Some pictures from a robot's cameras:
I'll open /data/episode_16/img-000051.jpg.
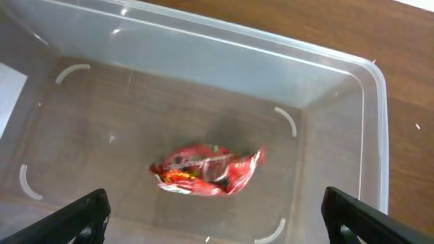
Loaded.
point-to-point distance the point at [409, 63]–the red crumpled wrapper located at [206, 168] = 304 mm
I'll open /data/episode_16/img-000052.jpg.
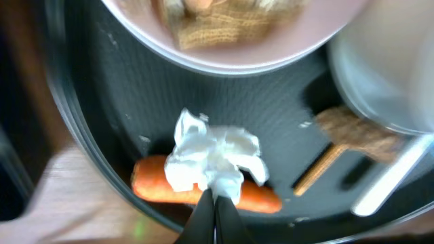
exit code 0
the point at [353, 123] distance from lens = 147 mm
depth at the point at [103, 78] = 134 mm
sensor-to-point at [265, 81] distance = 147 mm
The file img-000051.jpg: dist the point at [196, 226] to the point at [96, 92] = 180 mm
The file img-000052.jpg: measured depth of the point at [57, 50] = 113 mm
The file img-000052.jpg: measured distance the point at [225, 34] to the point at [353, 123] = 108 mm
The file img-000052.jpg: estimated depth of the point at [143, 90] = 141 mm
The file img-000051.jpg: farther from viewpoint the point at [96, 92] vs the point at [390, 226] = The point at [96, 92]
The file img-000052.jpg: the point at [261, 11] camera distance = 99 mm
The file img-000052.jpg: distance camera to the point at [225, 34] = 96 mm
